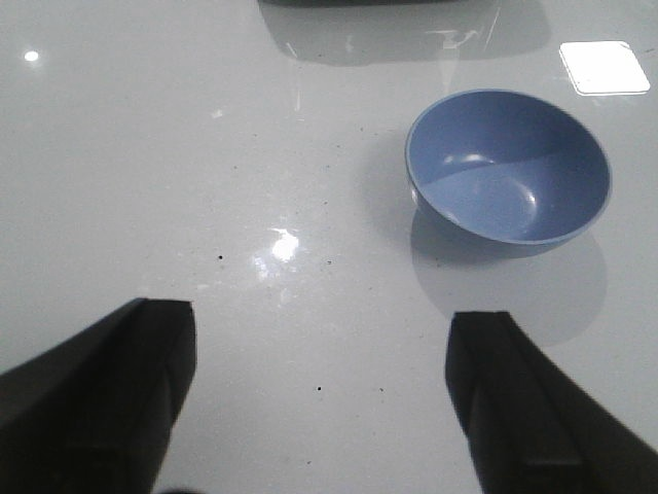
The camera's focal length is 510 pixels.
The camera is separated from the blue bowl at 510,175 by 39.4 centimeters.
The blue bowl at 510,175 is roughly 13.0 centimeters across.
